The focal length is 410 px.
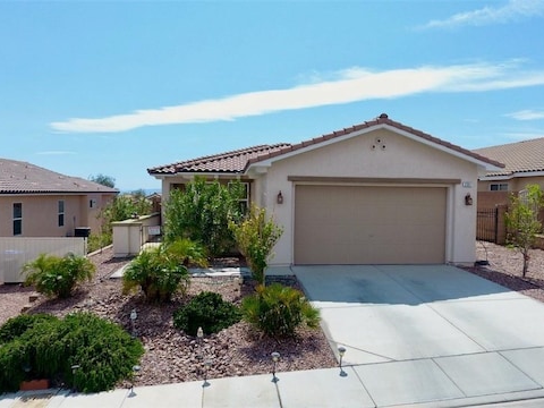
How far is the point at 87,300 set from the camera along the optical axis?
958 cm

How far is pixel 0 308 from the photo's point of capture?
10022mm

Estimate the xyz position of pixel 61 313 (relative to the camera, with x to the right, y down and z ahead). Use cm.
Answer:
(-447, 233, 897)

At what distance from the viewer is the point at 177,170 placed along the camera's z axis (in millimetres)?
16270

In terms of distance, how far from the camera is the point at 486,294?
10008 millimetres

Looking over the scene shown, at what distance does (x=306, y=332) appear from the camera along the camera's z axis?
7696mm

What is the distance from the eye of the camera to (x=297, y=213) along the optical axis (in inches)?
511

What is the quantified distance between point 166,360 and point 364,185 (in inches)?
326

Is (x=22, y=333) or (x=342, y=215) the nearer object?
(x=22, y=333)

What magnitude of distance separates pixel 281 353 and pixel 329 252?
21.2 feet

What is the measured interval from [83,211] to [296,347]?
22.1 metres

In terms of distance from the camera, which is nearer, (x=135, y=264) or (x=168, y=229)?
(x=135, y=264)

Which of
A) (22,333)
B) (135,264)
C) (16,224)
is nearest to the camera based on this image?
(22,333)

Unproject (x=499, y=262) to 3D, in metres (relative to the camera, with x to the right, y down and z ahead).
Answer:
(7.86, 2.02, 14.00)

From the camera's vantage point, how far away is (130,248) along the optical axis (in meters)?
14.9

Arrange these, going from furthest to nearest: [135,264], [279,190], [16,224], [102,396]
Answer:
[16,224] > [279,190] > [135,264] > [102,396]

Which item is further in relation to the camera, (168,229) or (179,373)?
(168,229)

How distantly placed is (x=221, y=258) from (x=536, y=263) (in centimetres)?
1088

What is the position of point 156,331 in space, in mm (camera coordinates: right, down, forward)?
(-2168, 2412, 7897)

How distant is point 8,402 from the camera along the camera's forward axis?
5.90 m

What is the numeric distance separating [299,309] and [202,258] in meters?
4.38

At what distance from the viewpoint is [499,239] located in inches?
714

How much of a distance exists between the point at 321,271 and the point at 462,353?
572cm
